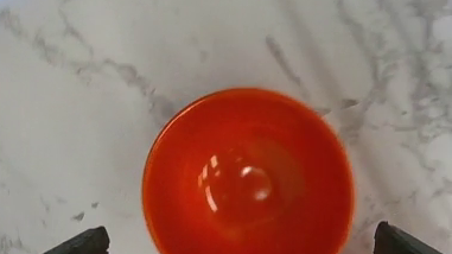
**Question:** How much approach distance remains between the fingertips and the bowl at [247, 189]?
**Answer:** Depth-wise, along the approach, the bowl at [247, 189] lies in front of the fingers by 9.1 centimeters.

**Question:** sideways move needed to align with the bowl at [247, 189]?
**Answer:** The lateral offset of the bowl at [247, 189] from the gripper fingertips is 0.3 centimeters to the right.

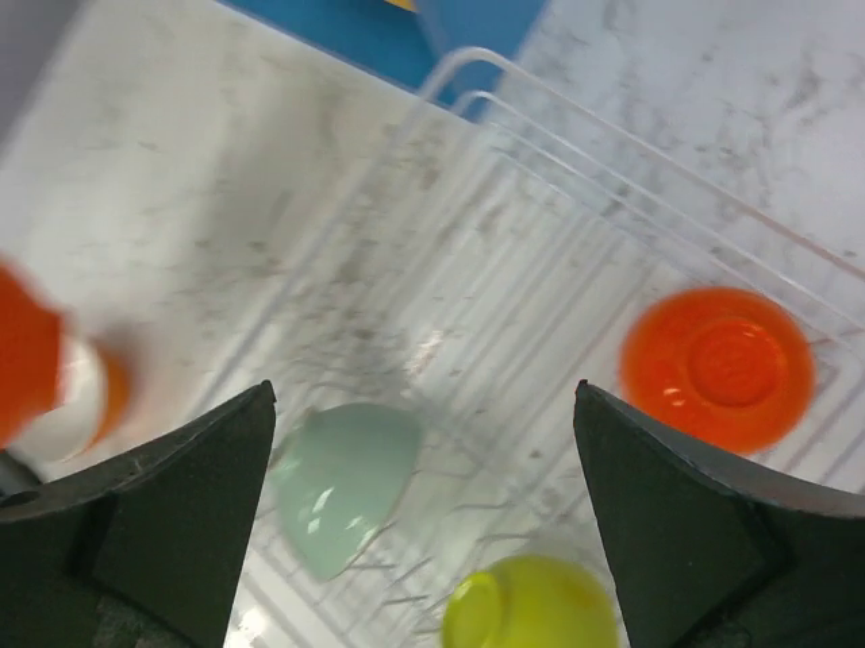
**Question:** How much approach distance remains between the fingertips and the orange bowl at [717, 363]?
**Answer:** Depth-wise, along the approach, the orange bowl at [717, 363] lies in front of the fingers by 8.7 centimeters.

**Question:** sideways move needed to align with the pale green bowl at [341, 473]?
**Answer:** The lateral offset of the pale green bowl at [341, 473] from the gripper fingertips is 4.8 centimeters to the left.

